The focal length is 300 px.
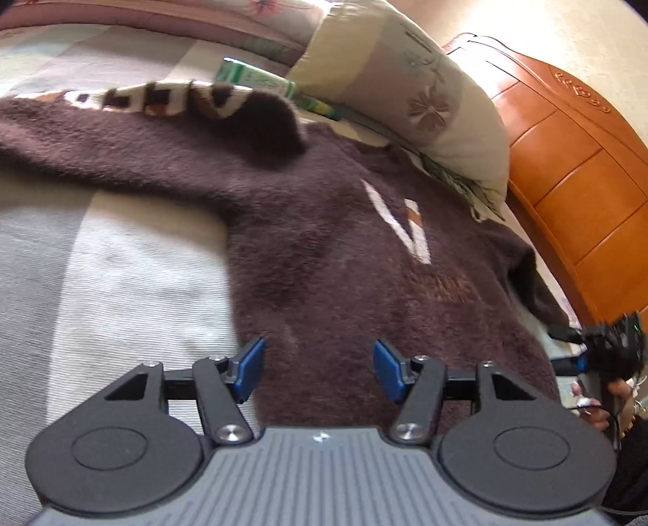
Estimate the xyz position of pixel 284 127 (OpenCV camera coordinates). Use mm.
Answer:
(-41, -165, 311)

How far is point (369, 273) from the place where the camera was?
25.5 centimetres

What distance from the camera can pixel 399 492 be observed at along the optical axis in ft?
0.137

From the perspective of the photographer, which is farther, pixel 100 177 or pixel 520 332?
pixel 520 332

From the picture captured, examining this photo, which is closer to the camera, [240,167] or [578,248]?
[240,167]

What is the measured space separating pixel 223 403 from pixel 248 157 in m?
0.253

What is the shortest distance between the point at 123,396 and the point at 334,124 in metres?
0.530

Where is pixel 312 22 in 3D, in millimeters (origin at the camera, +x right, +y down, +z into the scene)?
(-20, -597, 531)

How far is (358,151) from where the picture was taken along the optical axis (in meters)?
0.419

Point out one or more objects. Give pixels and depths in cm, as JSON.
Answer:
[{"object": "fuzzy brown sweater", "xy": [324, 251], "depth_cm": 24.2}, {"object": "bed", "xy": [122, 283], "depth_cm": 15.8}, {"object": "pillow", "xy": [409, 81], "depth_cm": 50.6}]

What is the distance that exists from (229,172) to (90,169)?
0.396 ft

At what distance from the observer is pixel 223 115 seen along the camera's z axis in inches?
10.86

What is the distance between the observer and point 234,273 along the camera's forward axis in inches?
7.77

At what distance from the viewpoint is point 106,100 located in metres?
0.228

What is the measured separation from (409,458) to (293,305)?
0.149 meters

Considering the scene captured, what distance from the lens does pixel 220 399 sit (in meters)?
0.074

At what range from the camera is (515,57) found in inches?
37.29

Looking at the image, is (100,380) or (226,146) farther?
(226,146)
